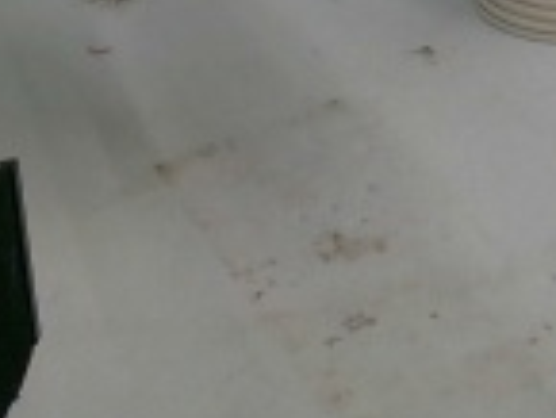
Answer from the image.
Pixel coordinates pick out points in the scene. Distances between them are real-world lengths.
From pixel (370,124) to pixel (492,266) it is 80 millimetres.
The real-world distance between pixel (17,59) and pixel (1,109) is approximately 38 millimetres.
The real-world distance between pixel (235,170) and pixel (331,166) is approximately 33 millimetres.
Of pixel (331,166) and pixel (389,393), the one in front from the camera's view is pixel (389,393).
